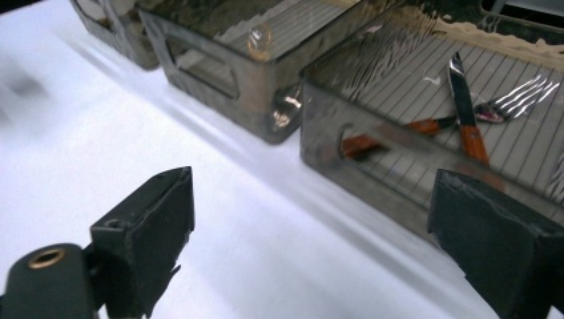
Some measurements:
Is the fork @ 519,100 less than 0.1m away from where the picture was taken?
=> No
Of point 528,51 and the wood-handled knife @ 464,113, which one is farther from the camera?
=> Point 528,51
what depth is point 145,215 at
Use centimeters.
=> Roughly 6.4cm
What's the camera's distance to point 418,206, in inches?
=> Roughly 6.4in
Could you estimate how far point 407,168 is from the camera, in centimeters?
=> Roughly 21.2cm
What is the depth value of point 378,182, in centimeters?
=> Roughly 17.3cm
